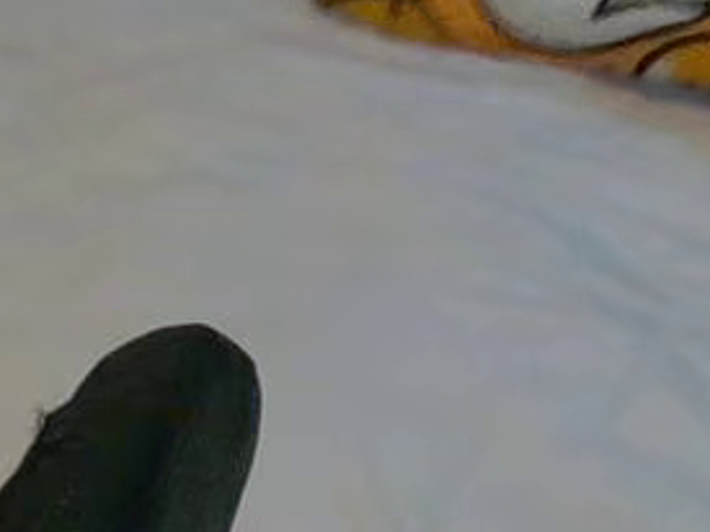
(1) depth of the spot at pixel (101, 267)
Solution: Around 47.0 cm.
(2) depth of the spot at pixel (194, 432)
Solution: Around 8.1 cm.
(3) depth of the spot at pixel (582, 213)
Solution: Around 48.0 cm.
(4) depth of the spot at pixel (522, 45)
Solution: Around 61.3 cm.
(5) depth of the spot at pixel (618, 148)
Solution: Around 53.0 cm.
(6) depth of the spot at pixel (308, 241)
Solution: Around 47.4 cm.
